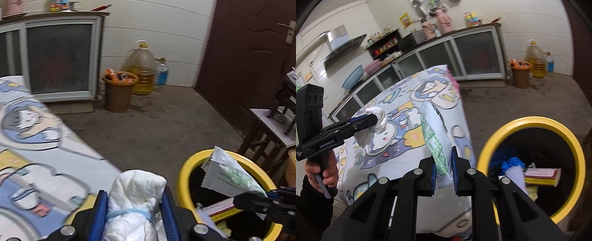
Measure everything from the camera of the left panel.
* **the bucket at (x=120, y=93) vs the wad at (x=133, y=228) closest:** The wad.
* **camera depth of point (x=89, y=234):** 0.07 m.
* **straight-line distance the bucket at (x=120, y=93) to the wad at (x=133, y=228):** 1.31 m.
